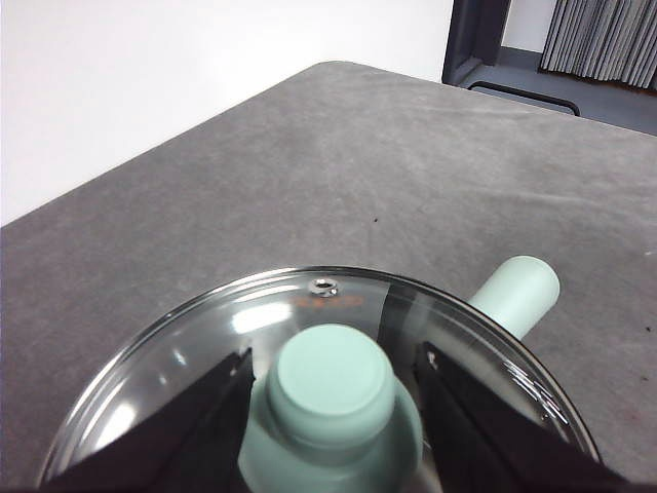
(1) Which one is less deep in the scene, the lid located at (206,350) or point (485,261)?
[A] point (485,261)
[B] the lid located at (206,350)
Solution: B
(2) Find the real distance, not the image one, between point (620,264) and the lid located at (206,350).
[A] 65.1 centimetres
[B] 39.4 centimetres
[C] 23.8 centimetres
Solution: B
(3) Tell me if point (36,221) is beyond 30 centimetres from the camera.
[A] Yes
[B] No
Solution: A
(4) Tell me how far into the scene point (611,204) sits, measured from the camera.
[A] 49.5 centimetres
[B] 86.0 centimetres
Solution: A
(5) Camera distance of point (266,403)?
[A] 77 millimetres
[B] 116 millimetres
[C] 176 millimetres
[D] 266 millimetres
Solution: B
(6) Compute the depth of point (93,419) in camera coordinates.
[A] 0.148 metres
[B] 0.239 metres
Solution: A
